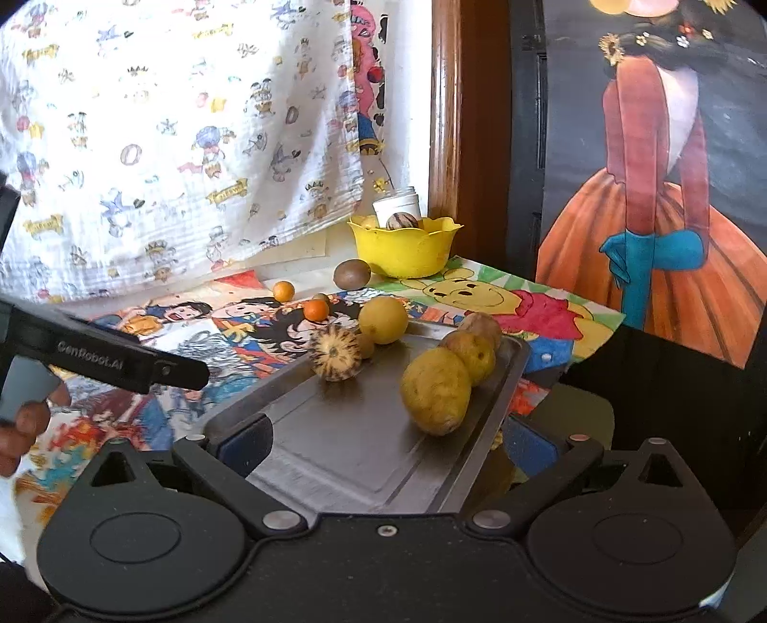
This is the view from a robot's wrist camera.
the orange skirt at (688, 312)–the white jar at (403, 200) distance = 25.9 inches
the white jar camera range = 23.1 inches
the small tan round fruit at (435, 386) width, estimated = 2.0 inches
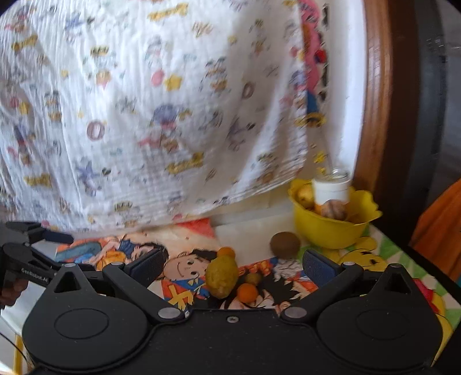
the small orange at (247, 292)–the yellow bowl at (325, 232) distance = 7.5 inches
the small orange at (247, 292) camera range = 12.2 inches
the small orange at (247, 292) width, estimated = 1.3 inches
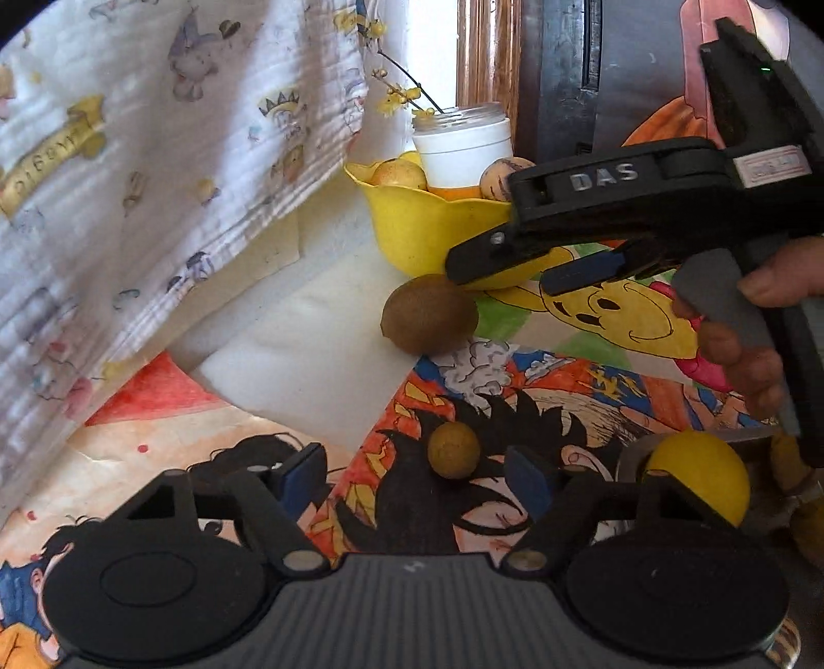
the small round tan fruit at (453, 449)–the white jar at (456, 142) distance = 8.6 inches
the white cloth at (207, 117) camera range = 6.8 inches
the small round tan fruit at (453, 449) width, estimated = 1.0 inches
